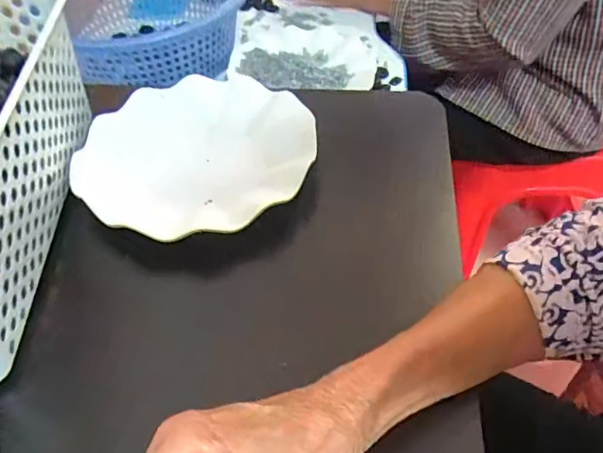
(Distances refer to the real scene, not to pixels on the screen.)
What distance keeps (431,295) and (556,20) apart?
378 millimetres

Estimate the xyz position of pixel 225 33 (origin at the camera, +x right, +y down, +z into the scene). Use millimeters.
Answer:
(-99, -251, 697)

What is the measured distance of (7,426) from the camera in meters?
0.323

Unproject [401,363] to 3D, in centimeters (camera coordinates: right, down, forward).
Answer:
(4.8, 6.6, 25.7)

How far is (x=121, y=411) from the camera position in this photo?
35.8 centimetres

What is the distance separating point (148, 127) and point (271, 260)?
0.521ft

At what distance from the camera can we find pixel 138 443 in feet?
1.164

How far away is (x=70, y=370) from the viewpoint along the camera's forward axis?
35.0 centimetres

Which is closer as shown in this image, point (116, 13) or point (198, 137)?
point (198, 137)

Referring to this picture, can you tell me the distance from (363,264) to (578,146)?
0.492m

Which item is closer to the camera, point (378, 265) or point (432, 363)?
point (432, 363)

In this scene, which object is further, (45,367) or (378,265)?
(378,265)

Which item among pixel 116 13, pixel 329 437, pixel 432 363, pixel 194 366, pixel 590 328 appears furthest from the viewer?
pixel 116 13

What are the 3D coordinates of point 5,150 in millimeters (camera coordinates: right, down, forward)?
(-171, -44, 310)

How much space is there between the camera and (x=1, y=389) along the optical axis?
32.6 centimetres

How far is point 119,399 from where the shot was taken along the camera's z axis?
0.360 meters

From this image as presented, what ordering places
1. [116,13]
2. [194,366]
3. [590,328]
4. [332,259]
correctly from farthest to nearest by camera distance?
[116,13] > [332,259] > [194,366] > [590,328]

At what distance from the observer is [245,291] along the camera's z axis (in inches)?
16.56

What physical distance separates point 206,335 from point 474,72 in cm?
54.8

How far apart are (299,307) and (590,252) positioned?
0.218m

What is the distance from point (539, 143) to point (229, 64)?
1.494 ft

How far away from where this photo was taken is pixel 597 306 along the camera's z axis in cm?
29.2

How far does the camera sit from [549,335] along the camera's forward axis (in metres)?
0.294
